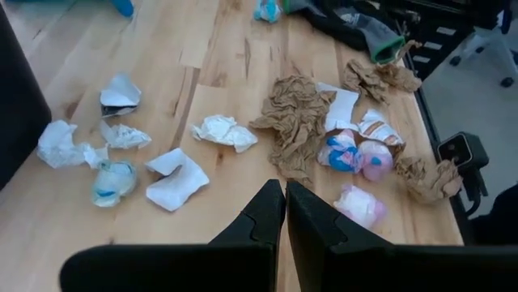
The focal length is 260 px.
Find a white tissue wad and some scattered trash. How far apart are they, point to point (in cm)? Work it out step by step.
White tissue wad: at (170, 191), depth ≈ 27.8 cm
Scattered trash: at (123, 137), depth ≈ 28.4 cm
Offset in the image plane ≈ 7.9 cm
Depth offset = 28.4 - 27.8 = 0.6 cm
Straight-line distance = √(offset in the image plane² + depth offset²) = √(7.9² + 0.6²) = 7.9 cm
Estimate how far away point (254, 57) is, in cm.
43.1
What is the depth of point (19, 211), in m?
0.25
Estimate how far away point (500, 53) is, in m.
2.21
